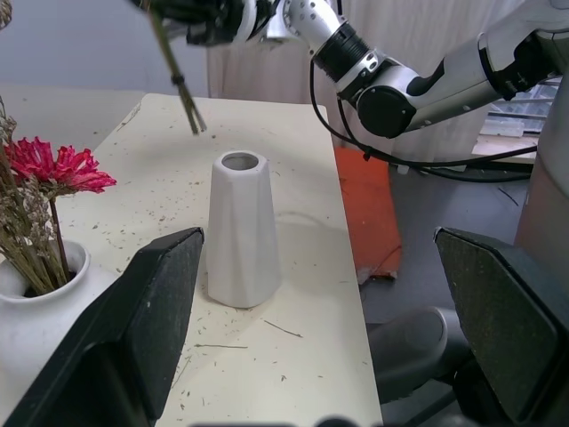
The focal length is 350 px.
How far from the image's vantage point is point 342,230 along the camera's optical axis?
42.9cm

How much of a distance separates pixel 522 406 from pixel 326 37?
0.388m

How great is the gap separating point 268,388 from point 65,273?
171 millimetres

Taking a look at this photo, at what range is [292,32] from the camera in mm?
384

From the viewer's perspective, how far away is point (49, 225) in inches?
7.64

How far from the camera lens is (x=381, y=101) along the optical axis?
376 mm

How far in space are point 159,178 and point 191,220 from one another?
113 millimetres

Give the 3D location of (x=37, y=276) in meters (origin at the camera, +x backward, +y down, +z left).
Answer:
(-0.187, 0.032, 0.135)

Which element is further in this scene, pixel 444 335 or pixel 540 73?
pixel 444 335

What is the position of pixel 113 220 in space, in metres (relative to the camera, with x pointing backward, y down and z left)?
(-0.415, 0.002, 0.207)

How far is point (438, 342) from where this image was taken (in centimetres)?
44.7

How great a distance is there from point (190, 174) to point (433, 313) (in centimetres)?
39.2

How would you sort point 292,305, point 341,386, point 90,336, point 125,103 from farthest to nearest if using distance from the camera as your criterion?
point 125,103 → point 292,305 → point 341,386 → point 90,336

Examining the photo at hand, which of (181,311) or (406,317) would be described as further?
(406,317)

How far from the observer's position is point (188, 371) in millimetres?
280

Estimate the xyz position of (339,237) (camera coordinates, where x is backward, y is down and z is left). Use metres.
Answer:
(-0.418, 0.024, -0.064)

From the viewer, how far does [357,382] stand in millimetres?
283

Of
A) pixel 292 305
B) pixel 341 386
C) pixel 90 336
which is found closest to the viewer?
pixel 90 336

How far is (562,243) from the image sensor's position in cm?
28.2

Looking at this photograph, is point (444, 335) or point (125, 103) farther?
point (125, 103)

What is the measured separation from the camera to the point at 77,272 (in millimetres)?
199

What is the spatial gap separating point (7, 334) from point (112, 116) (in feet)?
1.855

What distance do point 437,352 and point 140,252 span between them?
0.464 m
